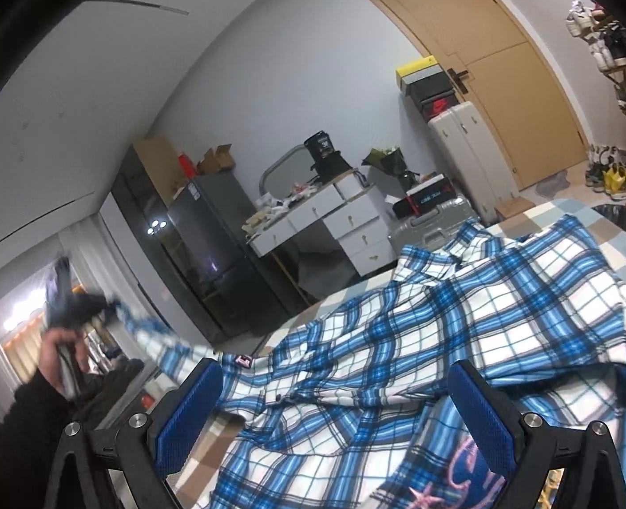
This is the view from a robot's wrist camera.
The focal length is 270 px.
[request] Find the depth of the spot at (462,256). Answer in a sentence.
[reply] The estimated depth of the spot at (462,256) from the camera is 39.9 centimeters.
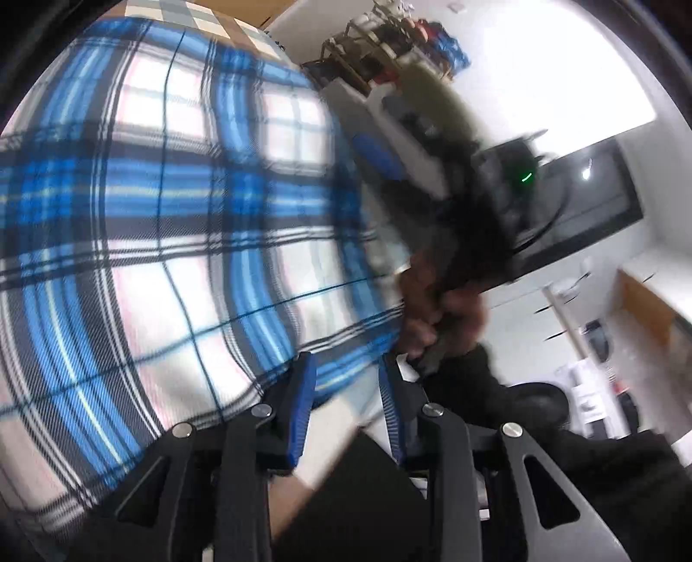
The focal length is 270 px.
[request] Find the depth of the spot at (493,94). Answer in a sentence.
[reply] The estimated depth of the spot at (493,94) from the camera is 92.1 centimeters.
